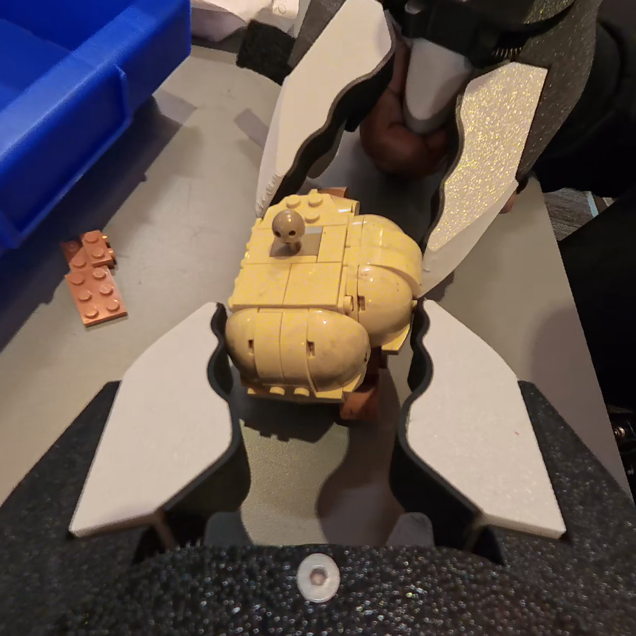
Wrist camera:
<question>Give the depth of the tan lego model at (312, 289) relative to the camera.</question>
<answer>About 10.9 cm.</answer>
<question>What's the camera depth reading for the blue bin at (65, 146)?</question>
<answer>About 13.5 cm.</answer>
<question>Estimate the camera's range to the point at (208, 341).</question>
<answer>About 10.2 cm.</answer>
<question>Is the ball-headed pin at (287, 225) less than 6.9 cm away from where the picture was taken? Return a boolean.</question>
<answer>False</answer>
<question>Estimate the camera's range to the point at (177, 415).</question>
<answer>About 7.8 cm.</answer>
